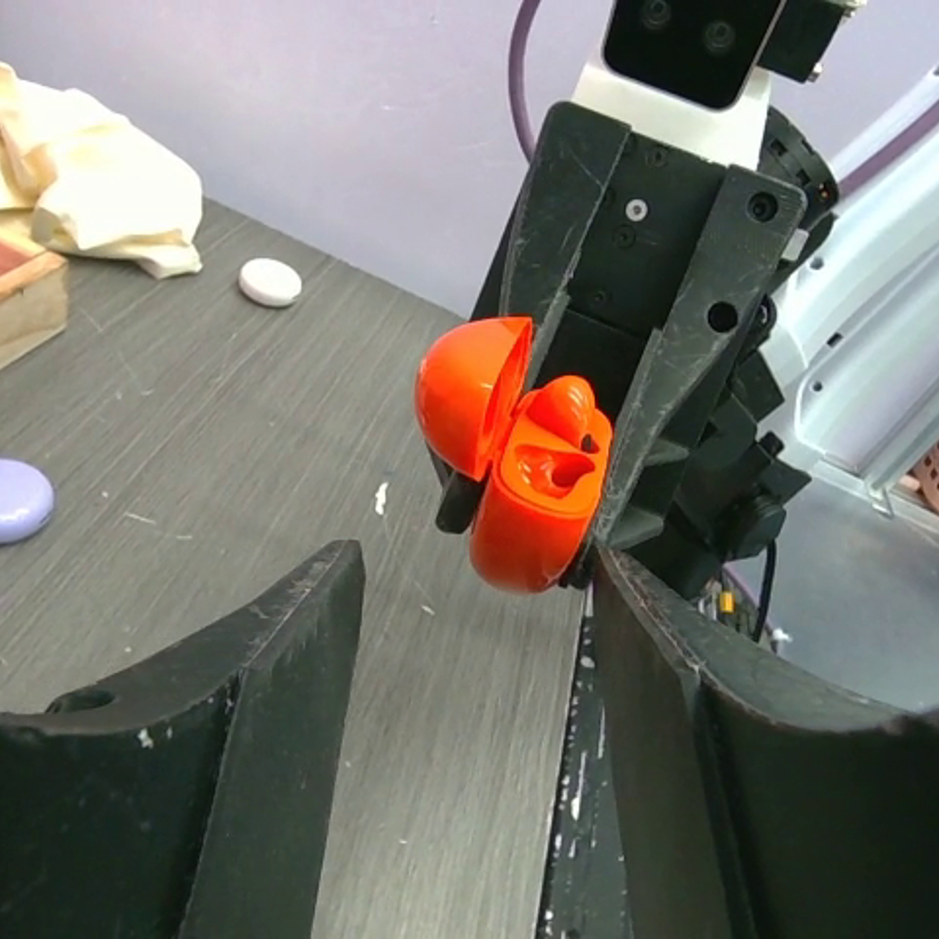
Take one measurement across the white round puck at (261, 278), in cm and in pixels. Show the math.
Actual span ≈ 4.9 cm
Edge pixels: (241, 268), (297, 296)
Apparent span = √((297 − 241)² + (296 − 268)²) = 63 px
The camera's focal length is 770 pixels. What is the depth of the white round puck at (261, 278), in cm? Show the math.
Distance from the camera = focal length × actual span ÷ apparent span = 770 × 4.9 ÷ 63 = 59.9 cm
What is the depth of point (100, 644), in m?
0.36
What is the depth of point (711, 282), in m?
0.19
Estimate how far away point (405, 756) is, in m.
0.38
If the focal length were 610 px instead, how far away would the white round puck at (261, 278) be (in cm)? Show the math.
Distance from the camera = focal length × actual span ÷ apparent span = 610 × 4.9 ÷ 63 = 47.4 cm
